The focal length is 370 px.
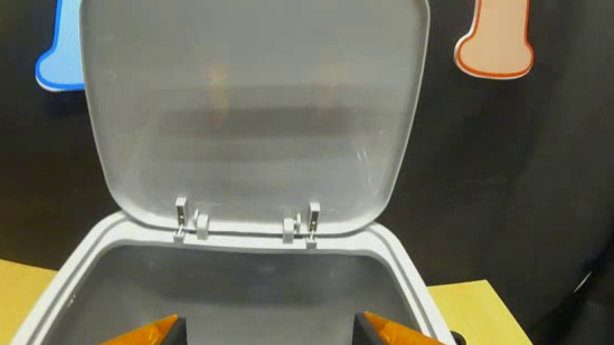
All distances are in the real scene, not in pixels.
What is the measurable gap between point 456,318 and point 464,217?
0.188 meters

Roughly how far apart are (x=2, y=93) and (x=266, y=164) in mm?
370

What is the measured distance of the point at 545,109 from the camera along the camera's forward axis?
0.443 metres

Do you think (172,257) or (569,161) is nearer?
(172,257)

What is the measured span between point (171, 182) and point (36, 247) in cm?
41.0

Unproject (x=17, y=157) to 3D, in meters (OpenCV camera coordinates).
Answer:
(-0.370, -0.021, 0.350)

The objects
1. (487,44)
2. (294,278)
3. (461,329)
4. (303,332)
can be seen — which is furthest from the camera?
(461,329)

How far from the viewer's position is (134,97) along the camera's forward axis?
182 millimetres

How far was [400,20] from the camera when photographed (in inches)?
6.73

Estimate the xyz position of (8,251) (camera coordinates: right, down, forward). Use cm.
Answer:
(-49.1, 15.4, 42.8)

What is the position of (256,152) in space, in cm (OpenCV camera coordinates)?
(-3.0, -1.4, 21.1)

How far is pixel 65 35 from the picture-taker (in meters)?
0.289

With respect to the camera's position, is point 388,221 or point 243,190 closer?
point 243,190

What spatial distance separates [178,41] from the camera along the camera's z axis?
16.7 cm

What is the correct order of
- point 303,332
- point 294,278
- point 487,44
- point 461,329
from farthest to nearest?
point 461,329
point 487,44
point 303,332
point 294,278

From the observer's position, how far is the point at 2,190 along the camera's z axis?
368 millimetres

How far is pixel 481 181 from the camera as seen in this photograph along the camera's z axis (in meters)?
0.482

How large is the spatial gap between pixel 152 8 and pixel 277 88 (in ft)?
0.277

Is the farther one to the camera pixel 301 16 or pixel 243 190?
pixel 243 190

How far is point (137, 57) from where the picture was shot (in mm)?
168

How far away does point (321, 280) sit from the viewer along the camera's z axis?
0.263 meters

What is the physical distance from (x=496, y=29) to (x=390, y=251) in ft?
1.156

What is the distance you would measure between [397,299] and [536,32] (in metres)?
0.445
